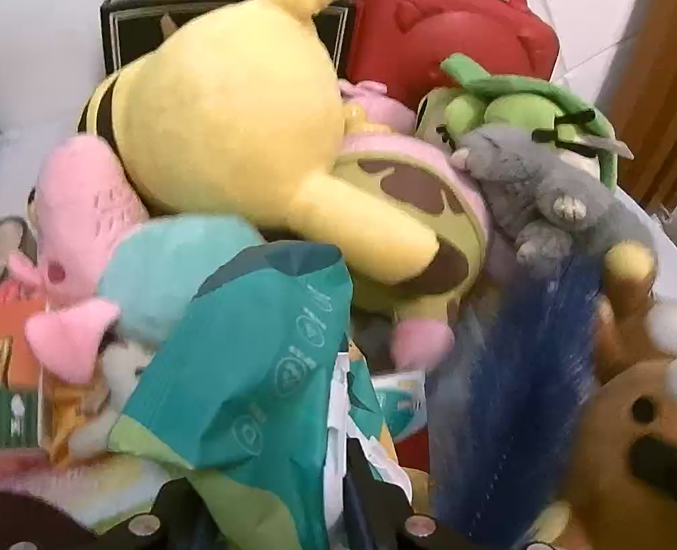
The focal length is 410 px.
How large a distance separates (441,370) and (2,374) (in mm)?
241

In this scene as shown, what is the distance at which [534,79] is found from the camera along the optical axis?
0.271m

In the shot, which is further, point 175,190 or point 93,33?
point 93,33

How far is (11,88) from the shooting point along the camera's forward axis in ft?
1.321

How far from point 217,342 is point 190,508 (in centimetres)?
4.1

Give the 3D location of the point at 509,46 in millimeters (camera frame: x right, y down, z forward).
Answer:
(225, -298, 436)

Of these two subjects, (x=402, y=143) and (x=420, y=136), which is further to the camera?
(x=420, y=136)

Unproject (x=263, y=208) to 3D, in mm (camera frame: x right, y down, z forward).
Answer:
(-37, -34, 205)

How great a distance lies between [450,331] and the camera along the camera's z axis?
24.2 cm

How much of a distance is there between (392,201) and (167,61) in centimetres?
14.9

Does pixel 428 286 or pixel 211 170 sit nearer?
pixel 211 170

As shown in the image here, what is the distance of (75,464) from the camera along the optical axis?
14.8cm

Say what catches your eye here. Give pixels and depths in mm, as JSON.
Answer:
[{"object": "teal pack", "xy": [252, 374], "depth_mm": 91}]

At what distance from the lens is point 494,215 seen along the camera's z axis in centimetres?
27.3

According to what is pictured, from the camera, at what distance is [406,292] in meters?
0.222

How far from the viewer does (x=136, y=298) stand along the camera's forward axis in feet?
0.625

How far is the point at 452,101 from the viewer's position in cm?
32.5

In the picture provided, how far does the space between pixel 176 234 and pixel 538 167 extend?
22.5cm
